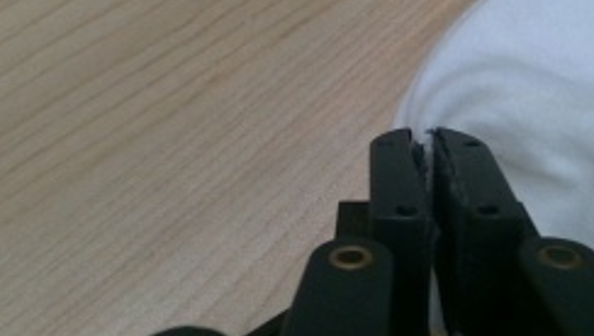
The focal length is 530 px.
The estimated depth of the point at (334, 193) from the camera is 12.5cm.
Seen from the camera, the point at (556, 69) lies at a depth of 10.2cm.
The photo places the point at (23, 295) at a depth of 12.9cm.
